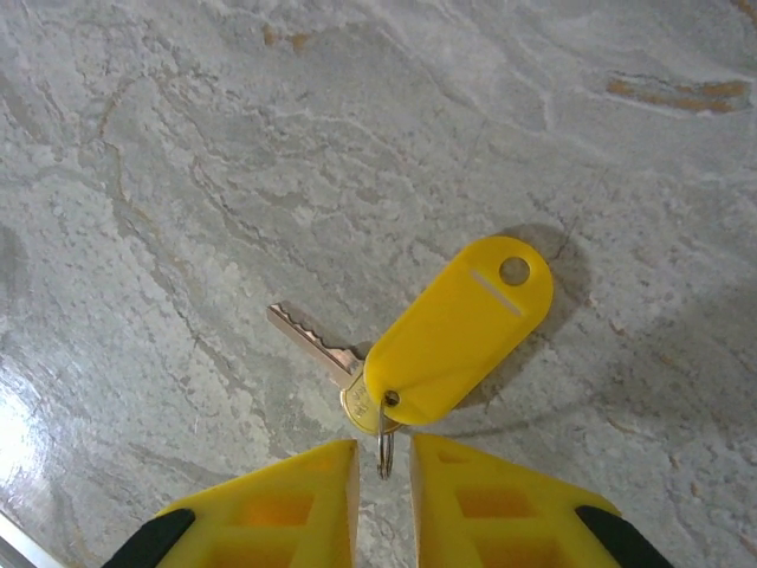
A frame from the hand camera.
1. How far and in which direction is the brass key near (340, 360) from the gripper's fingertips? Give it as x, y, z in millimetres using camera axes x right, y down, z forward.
-11, -17, 17
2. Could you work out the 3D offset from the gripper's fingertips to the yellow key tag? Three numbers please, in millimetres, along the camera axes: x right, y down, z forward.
22, -32, 2
